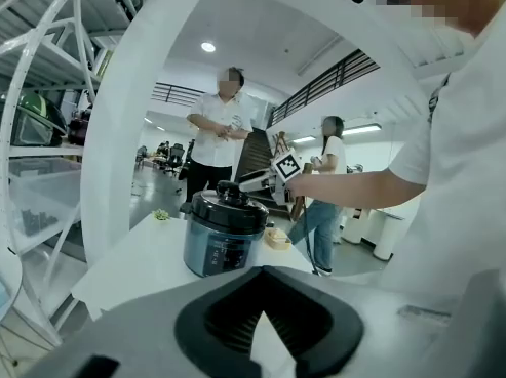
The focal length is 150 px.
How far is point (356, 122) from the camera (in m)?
3.114
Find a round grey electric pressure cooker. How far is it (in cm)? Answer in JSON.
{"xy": [226, 225], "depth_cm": 38.0}
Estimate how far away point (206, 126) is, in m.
1.132
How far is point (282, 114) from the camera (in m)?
5.394
